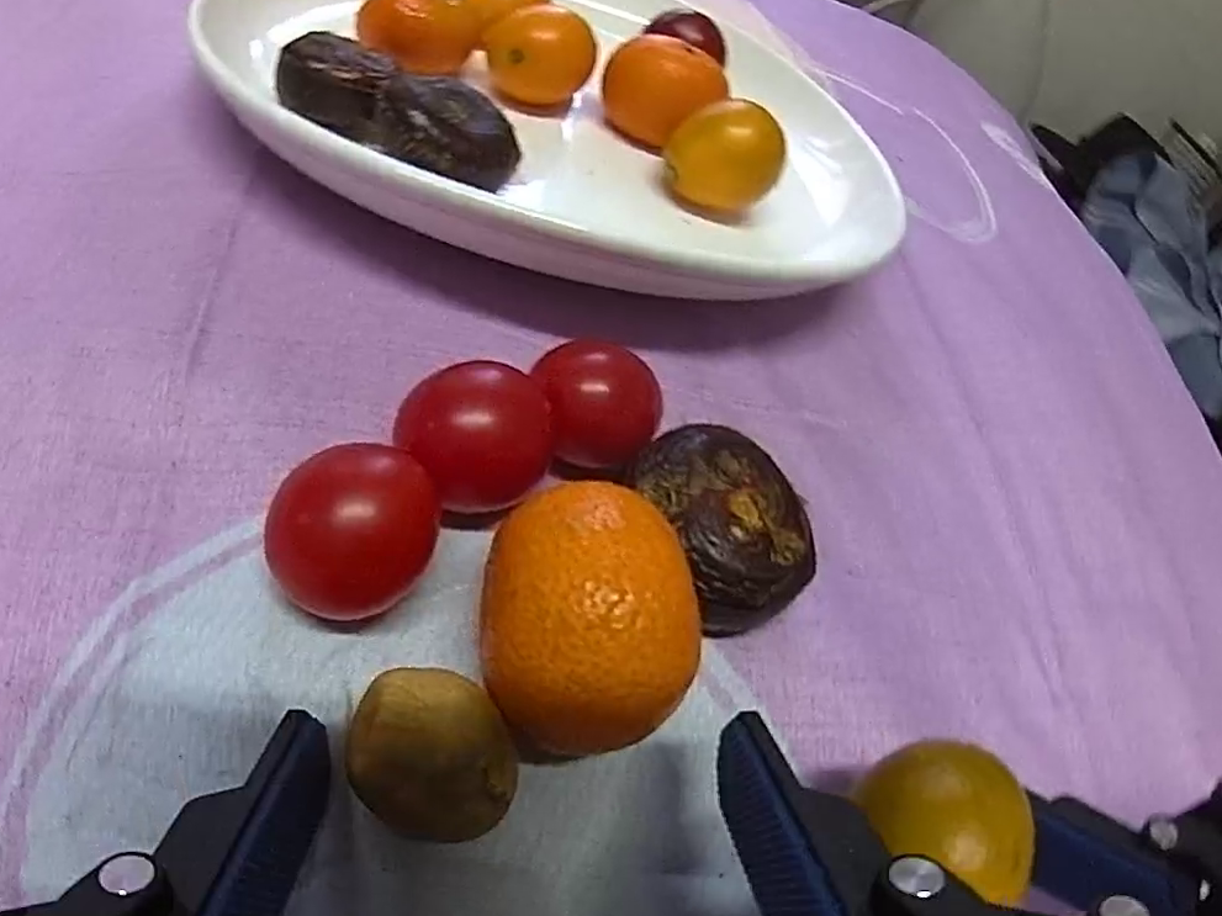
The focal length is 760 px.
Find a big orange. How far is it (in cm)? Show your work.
Pixel: (585, 598)
Opposite edges: (590, 482), (590, 753)
Size in the image = 753 - 482 = 271 px
Real size: about 4.2 cm
Distance = focal length * real size / size in the image = 760 * 4.2 / 271 = 11.8 cm
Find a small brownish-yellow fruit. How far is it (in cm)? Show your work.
Pixel: (427, 760)
Opposite edges: (345, 744), (517, 763)
Size in the image = sqrt((517 - 345)^2 + (763 - 744)^2) = 173 px
Real size: about 2.6 cm
Distance = focal length * real size / size in the image = 760 * 2.6 / 173 = 11.4 cm
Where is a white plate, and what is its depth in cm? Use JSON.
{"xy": [845, 197], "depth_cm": 24.2}
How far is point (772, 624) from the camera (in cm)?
15.9
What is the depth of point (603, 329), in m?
0.191
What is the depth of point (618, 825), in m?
0.129
